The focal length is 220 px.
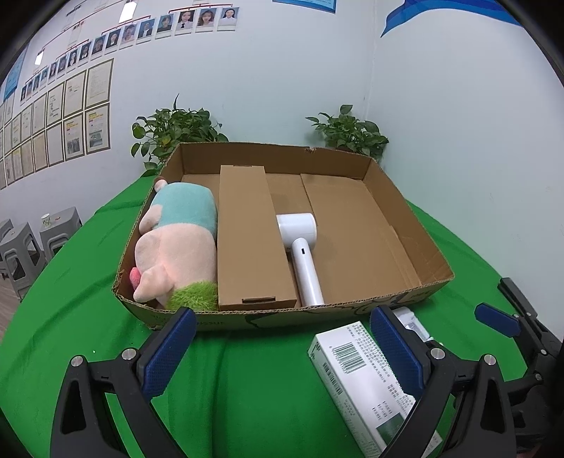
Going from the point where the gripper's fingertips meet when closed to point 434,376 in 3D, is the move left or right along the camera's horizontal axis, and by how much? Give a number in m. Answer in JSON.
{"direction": "right", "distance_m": 0.053}

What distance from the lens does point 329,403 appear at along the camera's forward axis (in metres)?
0.177

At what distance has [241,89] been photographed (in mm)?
990

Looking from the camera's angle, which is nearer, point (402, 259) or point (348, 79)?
point (402, 259)

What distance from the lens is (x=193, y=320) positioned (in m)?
0.104

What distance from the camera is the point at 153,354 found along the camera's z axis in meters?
0.065

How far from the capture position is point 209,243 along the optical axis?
23.2 centimetres

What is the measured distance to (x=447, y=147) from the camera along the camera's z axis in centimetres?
60.3

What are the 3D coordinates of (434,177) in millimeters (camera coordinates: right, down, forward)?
(632, -278, 700)

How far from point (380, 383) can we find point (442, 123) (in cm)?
93.9

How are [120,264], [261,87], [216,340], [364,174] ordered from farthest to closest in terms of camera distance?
[261,87] > [364,174] > [216,340] > [120,264]

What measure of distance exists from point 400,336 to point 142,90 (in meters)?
1.520

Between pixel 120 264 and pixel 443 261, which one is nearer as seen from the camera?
pixel 120 264

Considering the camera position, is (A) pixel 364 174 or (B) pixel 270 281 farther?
(A) pixel 364 174

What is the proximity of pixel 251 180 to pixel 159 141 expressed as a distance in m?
0.800

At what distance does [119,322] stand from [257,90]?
4.157ft

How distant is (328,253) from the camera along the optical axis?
0.348 metres

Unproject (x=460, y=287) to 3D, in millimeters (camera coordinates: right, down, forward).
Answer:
(392, 94, 346)

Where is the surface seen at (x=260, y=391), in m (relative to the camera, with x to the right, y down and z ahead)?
(-0.022, 0.152, 0.185)

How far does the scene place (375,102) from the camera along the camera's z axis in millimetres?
1014

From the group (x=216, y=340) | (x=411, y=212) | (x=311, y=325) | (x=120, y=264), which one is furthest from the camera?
(x=411, y=212)

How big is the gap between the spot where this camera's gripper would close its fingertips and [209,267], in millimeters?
116

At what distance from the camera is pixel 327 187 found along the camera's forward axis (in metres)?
0.473

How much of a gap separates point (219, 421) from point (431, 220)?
87.0 centimetres

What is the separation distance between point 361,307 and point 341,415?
0.130 metres

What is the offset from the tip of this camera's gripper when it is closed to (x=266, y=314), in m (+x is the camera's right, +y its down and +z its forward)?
(-0.015, 0.033, 0.071)

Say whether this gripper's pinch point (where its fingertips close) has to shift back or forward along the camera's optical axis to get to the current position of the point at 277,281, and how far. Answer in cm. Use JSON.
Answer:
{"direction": "forward", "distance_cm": 9.6}
